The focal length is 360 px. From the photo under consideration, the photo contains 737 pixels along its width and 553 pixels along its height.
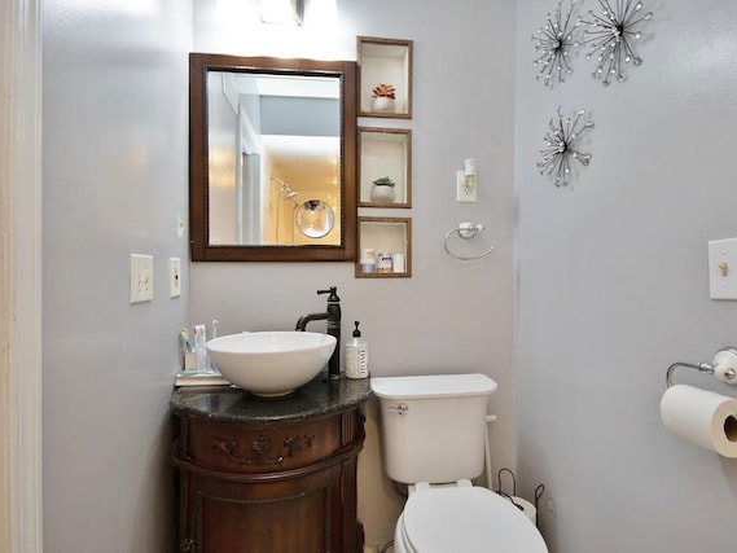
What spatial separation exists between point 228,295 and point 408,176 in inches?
34.9

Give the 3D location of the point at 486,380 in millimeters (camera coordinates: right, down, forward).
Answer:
(467, 411, 1449)

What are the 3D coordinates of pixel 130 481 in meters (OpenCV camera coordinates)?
(-0.59, 0.51, 0.90)

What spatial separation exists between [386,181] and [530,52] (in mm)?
783

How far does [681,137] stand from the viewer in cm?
85

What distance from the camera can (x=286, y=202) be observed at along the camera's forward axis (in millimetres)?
1476

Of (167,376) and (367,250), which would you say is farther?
(367,250)

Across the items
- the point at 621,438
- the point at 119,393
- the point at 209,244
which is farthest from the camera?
the point at 209,244

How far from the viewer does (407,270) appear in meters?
1.54

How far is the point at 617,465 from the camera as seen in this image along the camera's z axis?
1.04m

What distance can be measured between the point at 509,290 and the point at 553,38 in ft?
3.16

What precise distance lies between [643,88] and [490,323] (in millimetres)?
952

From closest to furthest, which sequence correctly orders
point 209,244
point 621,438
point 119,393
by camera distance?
point 119,393, point 621,438, point 209,244

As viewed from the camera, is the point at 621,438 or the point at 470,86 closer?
the point at 621,438

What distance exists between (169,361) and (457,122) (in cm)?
145

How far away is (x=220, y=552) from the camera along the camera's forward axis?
1.06m

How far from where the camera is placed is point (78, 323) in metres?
0.67

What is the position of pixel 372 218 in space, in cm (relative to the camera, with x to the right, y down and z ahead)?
(2, -24, 152)

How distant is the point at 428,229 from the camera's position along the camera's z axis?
61.1 inches

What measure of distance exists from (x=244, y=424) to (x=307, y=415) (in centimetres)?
18

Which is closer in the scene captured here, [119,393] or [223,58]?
[119,393]

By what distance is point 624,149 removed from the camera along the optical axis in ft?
3.33

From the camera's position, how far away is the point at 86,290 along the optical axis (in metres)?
0.70
